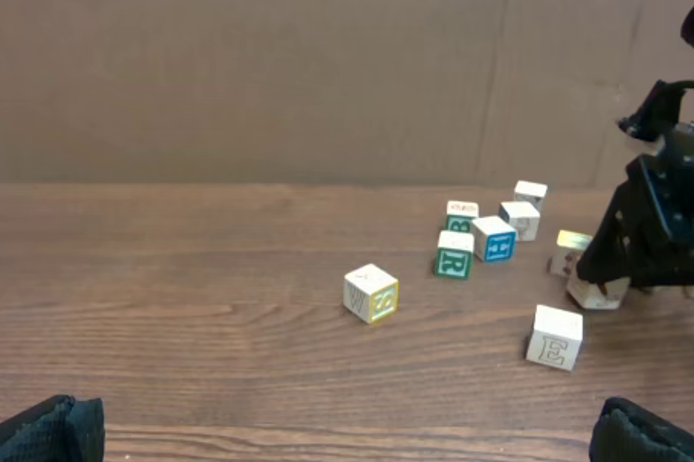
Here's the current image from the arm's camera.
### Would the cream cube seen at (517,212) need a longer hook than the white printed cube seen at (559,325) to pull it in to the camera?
Yes.

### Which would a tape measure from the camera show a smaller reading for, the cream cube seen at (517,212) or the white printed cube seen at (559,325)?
The white printed cube.

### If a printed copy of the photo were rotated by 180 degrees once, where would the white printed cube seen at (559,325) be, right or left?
Left.

